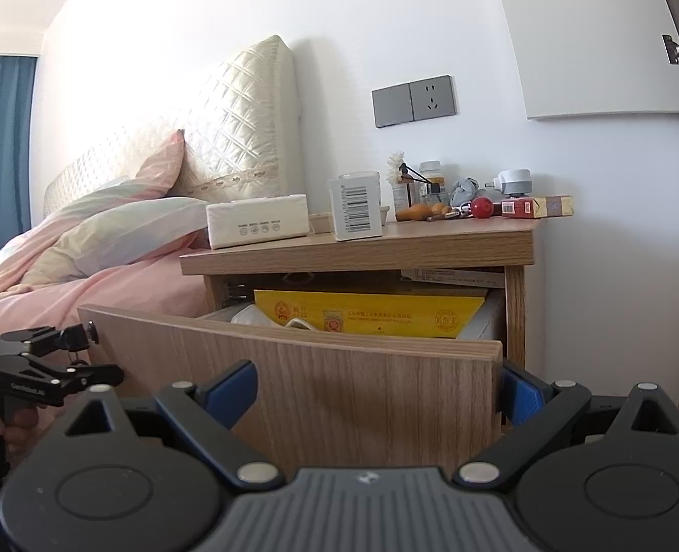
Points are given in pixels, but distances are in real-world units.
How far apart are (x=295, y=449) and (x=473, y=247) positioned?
18.8 centimetres

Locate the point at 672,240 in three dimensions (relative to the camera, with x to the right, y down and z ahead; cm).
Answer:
(61.8, -6.7, 50.1)

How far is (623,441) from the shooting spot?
52 mm

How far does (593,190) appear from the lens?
1.878ft

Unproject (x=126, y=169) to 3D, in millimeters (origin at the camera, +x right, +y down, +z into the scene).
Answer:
(-703, -342, 1064)

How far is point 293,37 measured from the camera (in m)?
0.82

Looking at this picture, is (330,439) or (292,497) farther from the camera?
(330,439)

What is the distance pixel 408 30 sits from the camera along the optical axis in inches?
26.85

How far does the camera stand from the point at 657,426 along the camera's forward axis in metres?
0.06

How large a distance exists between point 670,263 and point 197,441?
2.585 feet

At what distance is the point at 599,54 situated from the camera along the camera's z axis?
0.48 meters

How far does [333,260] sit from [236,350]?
18.0 cm

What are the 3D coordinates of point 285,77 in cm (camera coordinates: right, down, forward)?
(-13.4, -46.6, 79.9)

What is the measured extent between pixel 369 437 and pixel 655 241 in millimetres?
707

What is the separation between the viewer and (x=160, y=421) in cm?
8.2

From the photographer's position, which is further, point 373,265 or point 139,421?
point 373,265

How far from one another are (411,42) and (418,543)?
850 mm

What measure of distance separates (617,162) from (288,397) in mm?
704

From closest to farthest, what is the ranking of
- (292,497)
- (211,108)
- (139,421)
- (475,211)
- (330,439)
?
(292,497) < (139,421) < (330,439) < (475,211) < (211,108)

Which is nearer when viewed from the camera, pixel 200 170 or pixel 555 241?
pixel 555 241

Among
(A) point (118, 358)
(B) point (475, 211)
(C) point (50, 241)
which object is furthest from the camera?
(C) point (50, 241)

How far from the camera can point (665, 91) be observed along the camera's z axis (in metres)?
0.43

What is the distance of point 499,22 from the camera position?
0.58 m
